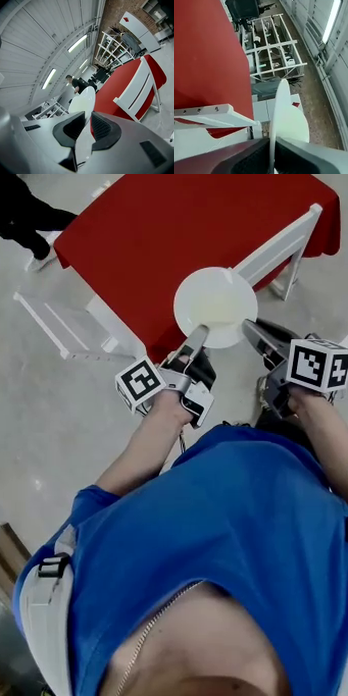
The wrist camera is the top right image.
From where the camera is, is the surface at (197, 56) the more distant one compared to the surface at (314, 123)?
Nope
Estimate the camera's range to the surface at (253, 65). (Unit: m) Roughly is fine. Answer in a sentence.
It's 2.9 m away.
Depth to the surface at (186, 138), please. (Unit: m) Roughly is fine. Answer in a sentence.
It's 0.9 m away.
